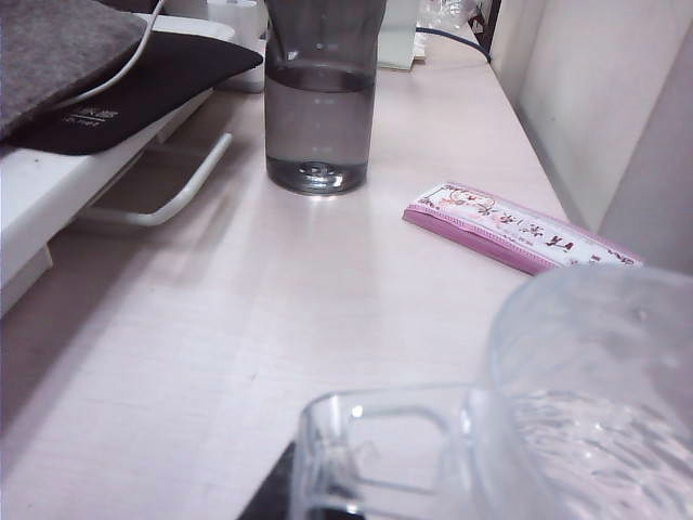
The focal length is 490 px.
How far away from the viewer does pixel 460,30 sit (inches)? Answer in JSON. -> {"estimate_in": 31.8}
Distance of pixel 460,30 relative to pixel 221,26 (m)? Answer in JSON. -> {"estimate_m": 0.510}
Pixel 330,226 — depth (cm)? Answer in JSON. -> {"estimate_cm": 29.4}
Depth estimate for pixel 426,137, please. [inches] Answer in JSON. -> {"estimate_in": 16.7}
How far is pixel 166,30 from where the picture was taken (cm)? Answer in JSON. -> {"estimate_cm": 40.2}
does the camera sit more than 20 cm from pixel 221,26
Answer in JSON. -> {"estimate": true}
